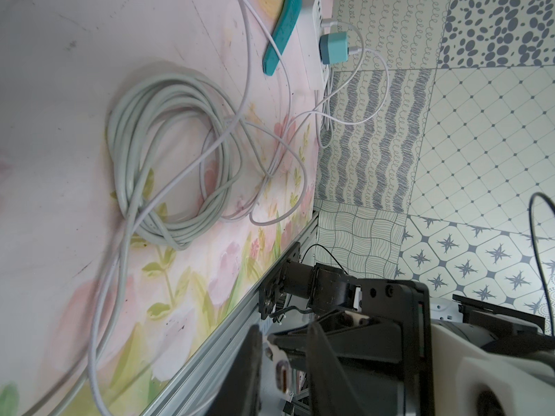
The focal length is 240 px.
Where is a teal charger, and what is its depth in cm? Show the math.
Pixel: (332, 41)
Opposite edges: (320, 50), (347, 46)
Apparent size = √((347 - 320)² + (50 - 46)²) = 27 px
Real size ≈ 4.7 cm
Distance from the camera = focal length × real size / apparent size = 240 × 4.7 / 27 = 41.8 cm
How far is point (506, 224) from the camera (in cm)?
56.8
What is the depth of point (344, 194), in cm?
72.0
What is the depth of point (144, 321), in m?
0.199
